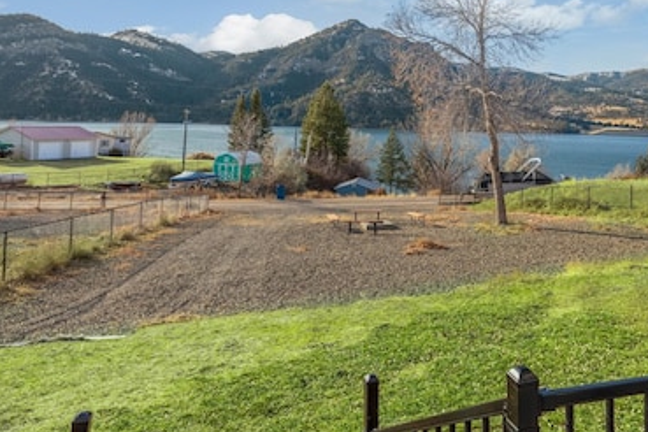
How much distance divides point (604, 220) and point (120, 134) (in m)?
73.9

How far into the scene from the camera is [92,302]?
12.8 m

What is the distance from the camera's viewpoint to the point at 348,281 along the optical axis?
13.5 m

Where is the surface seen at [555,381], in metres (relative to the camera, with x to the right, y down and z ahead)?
(2.33, 1.67, 5.69)

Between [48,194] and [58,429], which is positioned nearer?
[58,429]

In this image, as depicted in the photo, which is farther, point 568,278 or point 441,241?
point 441,241

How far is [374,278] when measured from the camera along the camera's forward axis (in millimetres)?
13613

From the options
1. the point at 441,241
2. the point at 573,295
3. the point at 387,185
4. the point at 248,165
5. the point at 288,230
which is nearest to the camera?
the point at 573,295

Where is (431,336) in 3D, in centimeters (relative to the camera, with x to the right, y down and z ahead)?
(145, 159, 777)

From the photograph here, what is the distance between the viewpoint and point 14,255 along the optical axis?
16578 millimetres

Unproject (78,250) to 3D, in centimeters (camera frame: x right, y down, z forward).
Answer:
(-654, 84, 1724)

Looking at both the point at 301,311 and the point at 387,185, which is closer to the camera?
the point at 301,311

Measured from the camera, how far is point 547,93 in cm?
2063

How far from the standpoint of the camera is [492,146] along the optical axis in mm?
20586

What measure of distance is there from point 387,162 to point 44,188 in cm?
3519

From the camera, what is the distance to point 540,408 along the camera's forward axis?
1611 mm

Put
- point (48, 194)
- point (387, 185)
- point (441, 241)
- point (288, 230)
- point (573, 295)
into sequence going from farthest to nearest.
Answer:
point (387, 185), point (48, 194), point (288, 230), point (441, 241), point (573, 295)

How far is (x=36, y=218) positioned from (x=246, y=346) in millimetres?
22375

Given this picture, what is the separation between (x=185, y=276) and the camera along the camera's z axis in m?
15.0

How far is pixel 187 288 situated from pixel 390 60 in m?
11.5

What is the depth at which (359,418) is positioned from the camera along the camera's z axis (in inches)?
222

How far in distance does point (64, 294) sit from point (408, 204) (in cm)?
2233

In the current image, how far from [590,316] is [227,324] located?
5.83 metres
